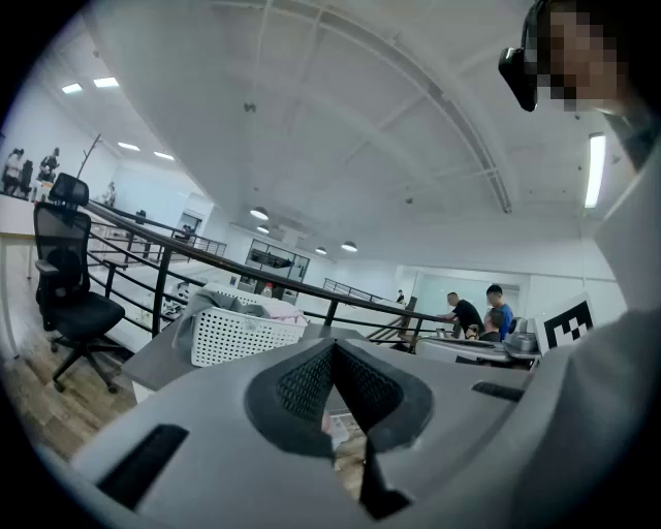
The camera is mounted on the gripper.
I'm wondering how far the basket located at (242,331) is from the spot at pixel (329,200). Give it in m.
Approximately 4.78 m
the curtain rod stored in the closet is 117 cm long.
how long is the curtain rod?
the curtain rod is 117 cm long.
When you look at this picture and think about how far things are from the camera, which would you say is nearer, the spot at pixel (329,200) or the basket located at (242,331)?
The basket located at (242,331)
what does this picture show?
a fisheye view past a gripper's dark jaws of a big white room with a laundry basket, a black office chair, a railing and a few people.
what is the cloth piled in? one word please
basket
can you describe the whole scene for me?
it's a bright indoor space with a white ceiling, a dark railing running across the middle and a black office chair on a wood-look floor at the left. a white basket of cloth sits on a grey surface just beyond the gripper. some people are gathered in the background on the right, and someone with a blurred face and a headset is close by at the top right.
